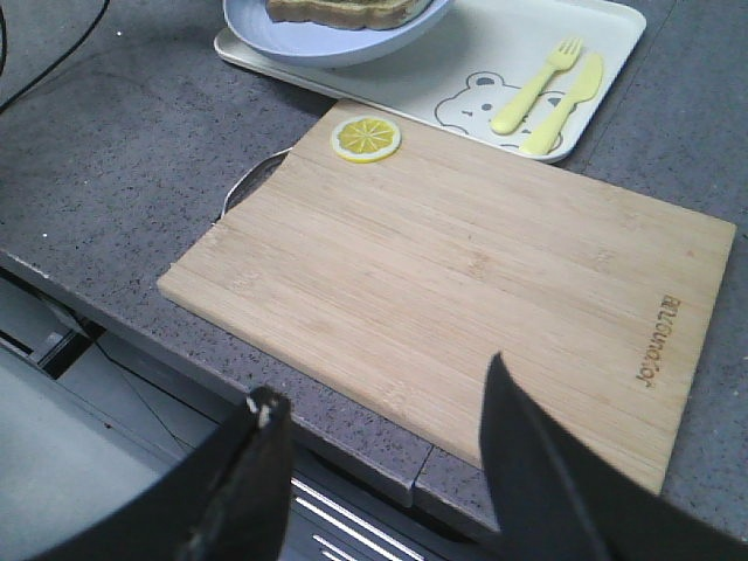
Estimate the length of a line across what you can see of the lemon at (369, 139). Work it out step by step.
Actual size ~ 5.7 cm
Opposite edges: (331, 139), (400, 139)
Apparent size = 400 - 331 = 69 px
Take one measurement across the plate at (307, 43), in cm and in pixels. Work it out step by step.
Actual size ~ 17.8 cm
Opposite edges: (234, 33), (423, 33)
Apparent size = 423 - 234 = 189 px
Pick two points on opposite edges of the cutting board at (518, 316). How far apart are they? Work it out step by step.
Actual size ~ 32.5 cm
Opposite edges: (221, 221), (693, 373)
Apparent size = sqrt((693 - 221)**2 + (373 - 221)**2) = 496 px
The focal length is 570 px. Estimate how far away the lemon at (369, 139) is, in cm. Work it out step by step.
Depth = focal length * actual size / apparent size = 570 * 5.7 / 69 = 47.1 cm
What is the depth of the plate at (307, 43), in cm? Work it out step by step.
Depth = focal length * actual size / apparent size = 570 * 17.8 / 189 = 53.7 cm
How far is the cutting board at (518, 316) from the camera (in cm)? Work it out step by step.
Depth = focal length * actual size / apparent size = 570 * 32.5 / 496 = 37.3 cm
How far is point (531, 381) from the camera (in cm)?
33.6
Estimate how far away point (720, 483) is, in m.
0.312
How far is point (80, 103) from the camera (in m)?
0.555
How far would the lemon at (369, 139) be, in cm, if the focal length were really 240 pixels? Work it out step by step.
Depth = focal length * actual size / apparent size = 240 * 5.7 / 69 = 19.8 cm
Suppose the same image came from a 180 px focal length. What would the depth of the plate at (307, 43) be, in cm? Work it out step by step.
Depth = focal length * actual size / apparent size = 180 * 17.8 / 189 = 17.0 cm
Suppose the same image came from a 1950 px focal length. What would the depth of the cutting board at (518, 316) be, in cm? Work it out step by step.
Depth = focal length * actual size / apparent size = 1950 * 32.5 / 496 = 127.8 cm
